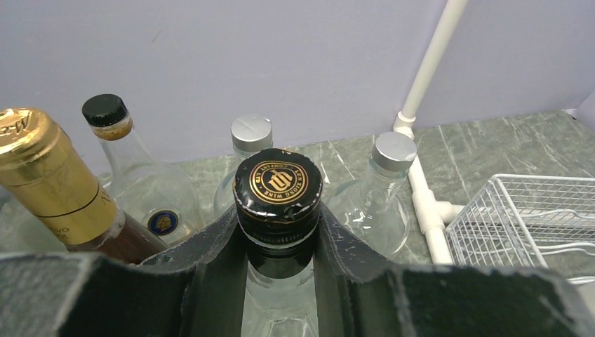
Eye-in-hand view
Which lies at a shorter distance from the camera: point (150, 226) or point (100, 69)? Point (150, 226).
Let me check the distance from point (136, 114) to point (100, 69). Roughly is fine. 0.08 meters.
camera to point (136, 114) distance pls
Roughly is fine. 0.45 meters.
